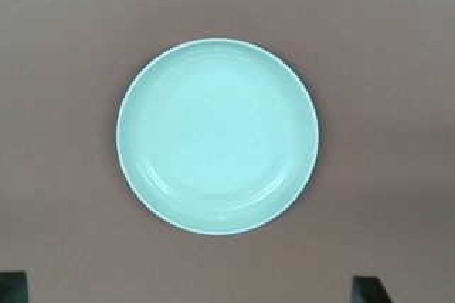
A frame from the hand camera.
Measured sideways from the fingers, the position of the blue plate seen at [218, 122] is 0.1 inches right.
The approach-axis offset between the TCP and the blue plate seen at [218, 122] is 15.5 inches.
